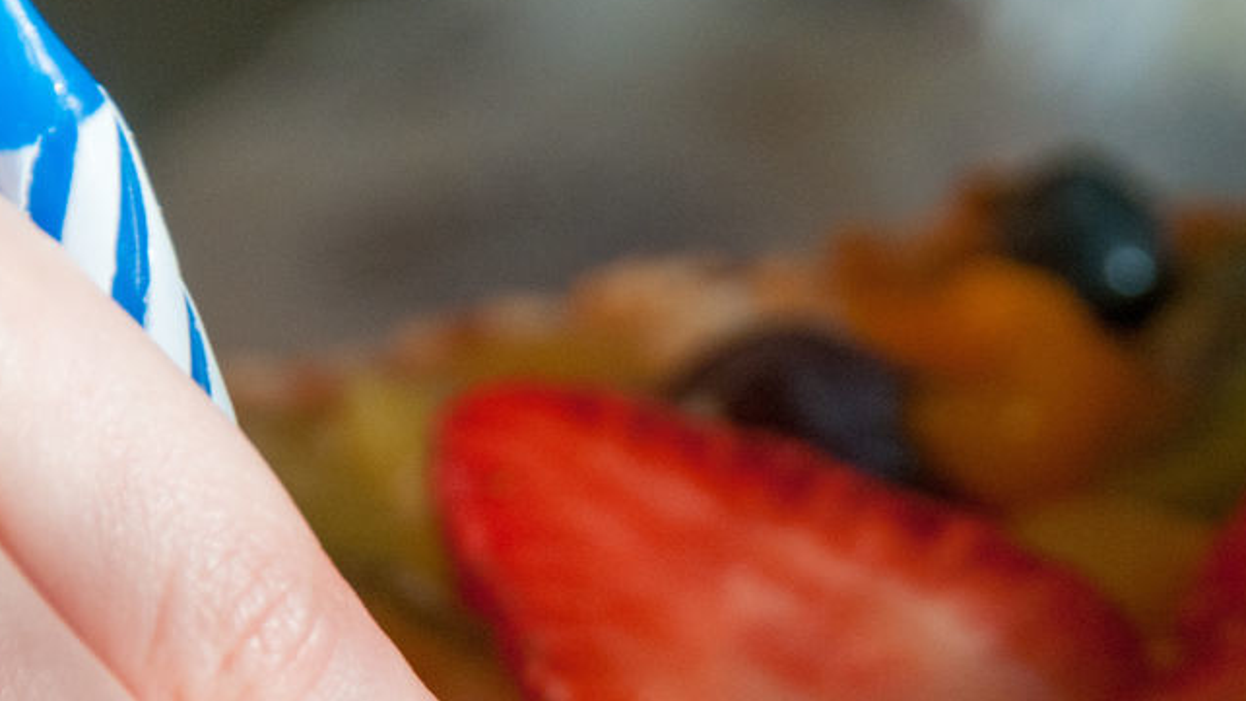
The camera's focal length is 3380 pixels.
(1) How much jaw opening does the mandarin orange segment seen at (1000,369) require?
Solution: 1.5 centimetres
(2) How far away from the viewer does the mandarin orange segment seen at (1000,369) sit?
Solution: 22.1 centimetres
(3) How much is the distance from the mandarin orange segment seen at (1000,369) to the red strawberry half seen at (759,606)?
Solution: 4.6 centimetres
